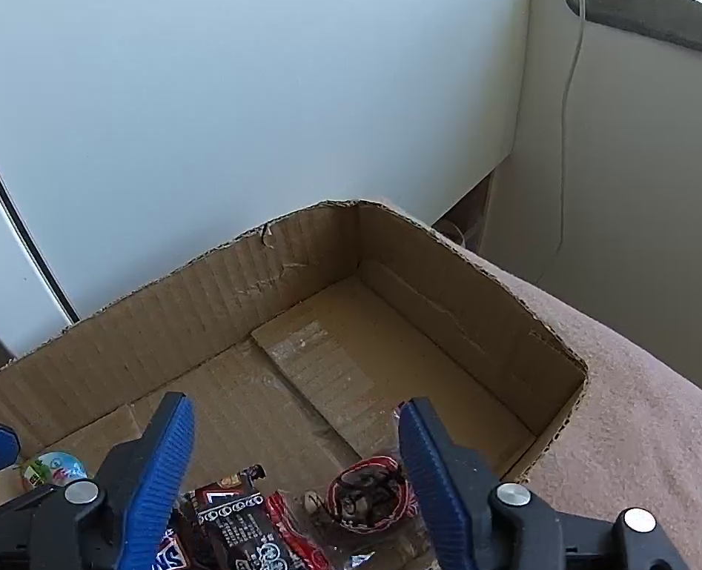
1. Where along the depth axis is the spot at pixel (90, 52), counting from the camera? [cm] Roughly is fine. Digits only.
16
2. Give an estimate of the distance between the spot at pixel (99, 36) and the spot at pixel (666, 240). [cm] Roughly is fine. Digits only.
66
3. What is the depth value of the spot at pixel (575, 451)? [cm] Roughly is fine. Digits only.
21
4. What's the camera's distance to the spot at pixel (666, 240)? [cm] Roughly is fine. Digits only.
52
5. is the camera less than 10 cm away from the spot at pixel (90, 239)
no
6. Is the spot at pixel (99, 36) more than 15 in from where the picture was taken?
no
